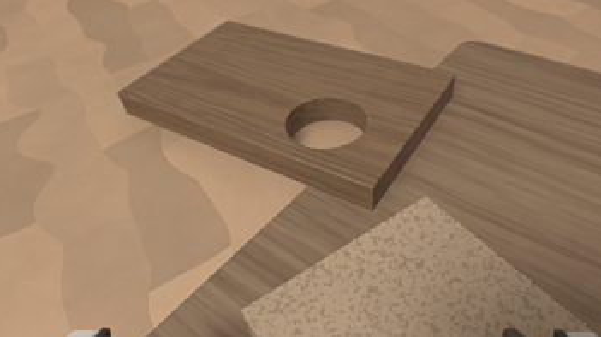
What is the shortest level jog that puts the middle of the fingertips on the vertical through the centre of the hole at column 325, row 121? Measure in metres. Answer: 0.120
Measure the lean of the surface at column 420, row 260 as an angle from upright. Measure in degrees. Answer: 90
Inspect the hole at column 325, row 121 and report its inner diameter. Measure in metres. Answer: 0.038
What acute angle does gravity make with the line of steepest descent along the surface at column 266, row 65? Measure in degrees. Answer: 90
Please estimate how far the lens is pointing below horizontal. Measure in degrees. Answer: 43
